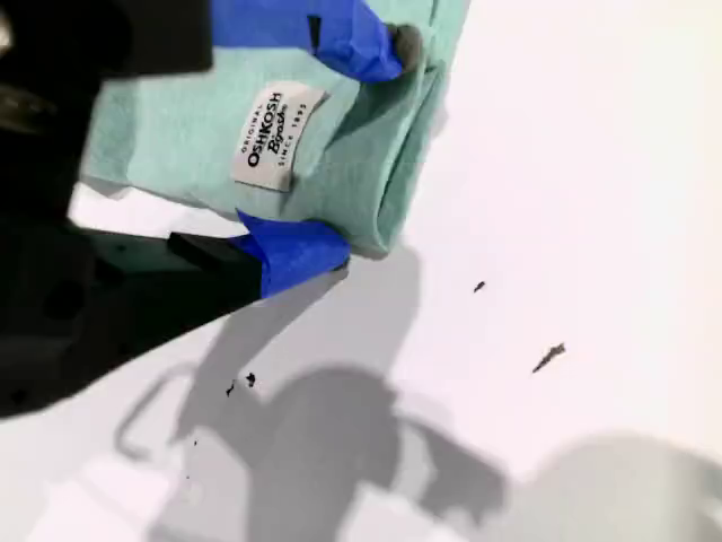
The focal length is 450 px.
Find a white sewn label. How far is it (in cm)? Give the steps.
Pixel: (284, 106)
Opposite edges: (256, 186), (295, 81)
Size in the image = √((295 − 256)² + (186 − 81)²) = 112 px
Real size ≈ 2.6 cm
Distance from the camera = focal length × real size / size in the image = 450 × 2.6 / 112 = 10.4 cm
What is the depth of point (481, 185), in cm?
8.4
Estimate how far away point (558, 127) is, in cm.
8.0
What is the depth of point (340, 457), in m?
0.090
